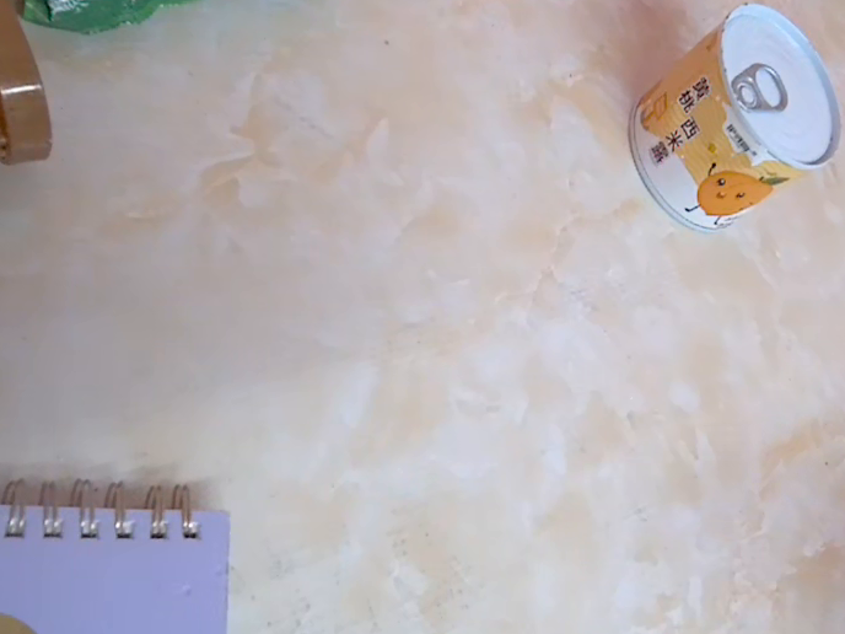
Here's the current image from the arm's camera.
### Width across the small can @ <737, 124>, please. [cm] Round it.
Something like 9 cm.

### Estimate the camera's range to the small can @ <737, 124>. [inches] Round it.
The small can @ <737, 124> sits about 14 in away.

